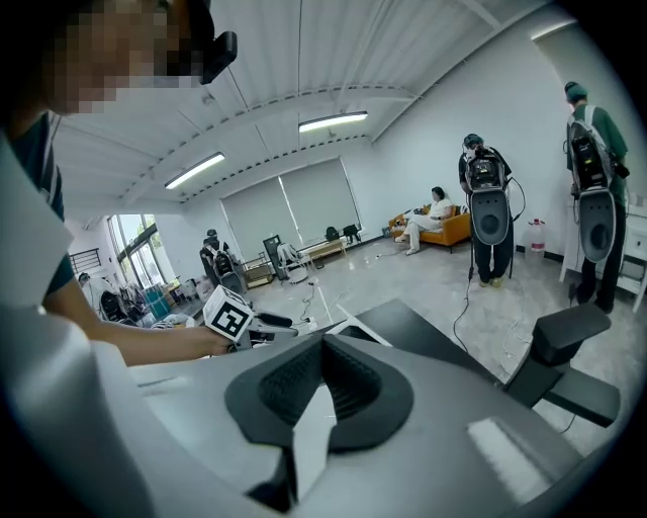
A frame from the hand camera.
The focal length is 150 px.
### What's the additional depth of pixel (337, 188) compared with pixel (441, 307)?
About 9.4 feet

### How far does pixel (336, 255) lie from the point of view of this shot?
About 14.4 feet

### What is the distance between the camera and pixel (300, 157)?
About 12.2 feet

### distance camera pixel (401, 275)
About 6.9 feet

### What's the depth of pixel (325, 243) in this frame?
About 14.4 feet

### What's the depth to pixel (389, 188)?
About 13.3 feet

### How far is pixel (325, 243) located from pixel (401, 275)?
About 8.6 feet

